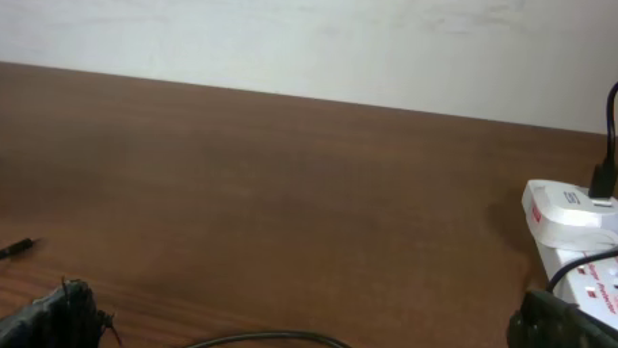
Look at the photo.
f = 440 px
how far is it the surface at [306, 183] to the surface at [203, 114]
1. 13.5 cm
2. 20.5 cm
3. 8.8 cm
2
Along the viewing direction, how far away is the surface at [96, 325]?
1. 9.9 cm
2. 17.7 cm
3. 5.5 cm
1
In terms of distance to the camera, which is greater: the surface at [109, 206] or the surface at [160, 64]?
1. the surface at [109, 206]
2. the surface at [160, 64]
2
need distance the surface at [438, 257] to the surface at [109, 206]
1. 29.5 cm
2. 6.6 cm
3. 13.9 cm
1
